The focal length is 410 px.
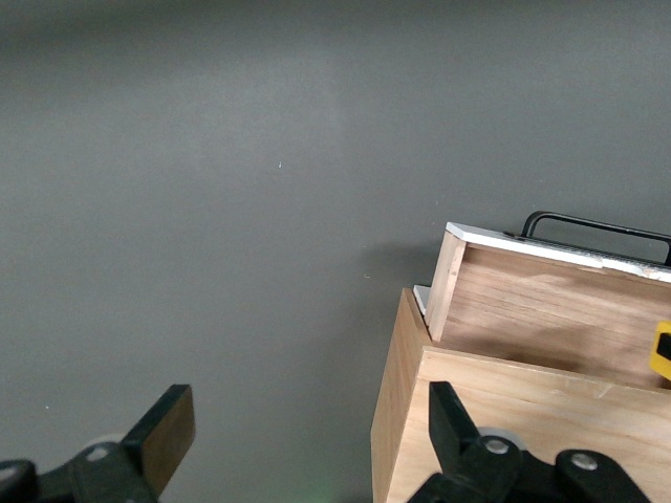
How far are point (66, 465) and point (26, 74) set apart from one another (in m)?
0.664

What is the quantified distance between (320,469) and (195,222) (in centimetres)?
45.9

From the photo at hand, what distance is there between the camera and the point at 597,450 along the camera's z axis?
419mm

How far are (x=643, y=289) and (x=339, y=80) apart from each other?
452mm

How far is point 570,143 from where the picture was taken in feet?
1.798

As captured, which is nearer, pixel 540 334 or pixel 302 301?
pixel 540 334

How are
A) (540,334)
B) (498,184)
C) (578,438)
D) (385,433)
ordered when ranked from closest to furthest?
(578,438) → (540,334) → (385,433) → (498,184)

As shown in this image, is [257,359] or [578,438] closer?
[578,438]

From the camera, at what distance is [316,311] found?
0.622m

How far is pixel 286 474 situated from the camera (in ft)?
2.272

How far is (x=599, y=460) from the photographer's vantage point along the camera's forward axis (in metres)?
0.095

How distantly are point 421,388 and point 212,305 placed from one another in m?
0.358

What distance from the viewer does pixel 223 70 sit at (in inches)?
21.63

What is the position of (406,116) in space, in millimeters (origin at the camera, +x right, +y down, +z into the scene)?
(92, -190, 552)

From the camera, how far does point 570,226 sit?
573mm

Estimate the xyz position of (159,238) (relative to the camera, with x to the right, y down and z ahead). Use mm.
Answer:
(-269, -27, 608)

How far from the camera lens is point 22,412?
0.691 meters

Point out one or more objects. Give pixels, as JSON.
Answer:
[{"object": "yellow block", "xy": [661, 350]}]
